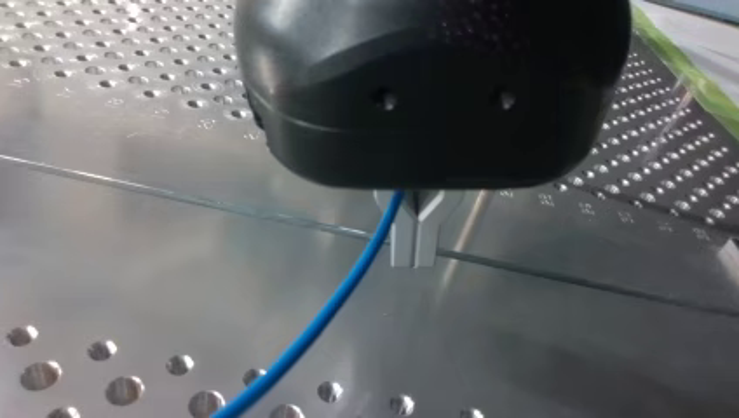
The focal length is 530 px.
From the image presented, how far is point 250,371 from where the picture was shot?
0.14m

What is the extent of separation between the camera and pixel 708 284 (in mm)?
226

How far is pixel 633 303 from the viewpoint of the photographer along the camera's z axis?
0.20 m

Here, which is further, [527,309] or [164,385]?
[527,309]

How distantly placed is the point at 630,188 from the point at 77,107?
0.27 metres

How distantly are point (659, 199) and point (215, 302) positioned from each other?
9.15 inches

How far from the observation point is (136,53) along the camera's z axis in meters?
0.28

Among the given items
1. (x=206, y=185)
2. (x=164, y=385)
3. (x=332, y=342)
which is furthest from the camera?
(x=206, y=185)

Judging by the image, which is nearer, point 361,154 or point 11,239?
point 361,154

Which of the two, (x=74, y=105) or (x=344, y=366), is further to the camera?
(x=74, y=105)

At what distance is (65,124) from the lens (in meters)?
0.21

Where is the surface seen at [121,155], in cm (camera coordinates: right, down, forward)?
(-9.7, -2.7, 20.3)

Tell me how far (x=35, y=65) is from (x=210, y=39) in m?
0.10

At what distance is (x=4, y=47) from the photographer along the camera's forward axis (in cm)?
24.7

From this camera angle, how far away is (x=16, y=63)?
0.24m

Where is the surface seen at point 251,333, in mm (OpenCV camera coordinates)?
(-36, 31, 153)

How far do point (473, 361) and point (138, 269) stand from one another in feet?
0.35

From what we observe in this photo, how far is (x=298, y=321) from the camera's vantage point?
16.0 centimetres

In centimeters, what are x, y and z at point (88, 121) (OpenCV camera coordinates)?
(-11.7, -4.3, 21.6)

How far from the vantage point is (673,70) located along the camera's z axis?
0.48m

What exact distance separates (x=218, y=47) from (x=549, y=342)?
0.24 m

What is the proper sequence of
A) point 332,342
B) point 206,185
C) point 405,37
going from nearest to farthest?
point 405,37, point 332,342, point 206,185

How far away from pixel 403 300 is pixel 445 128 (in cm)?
10.4
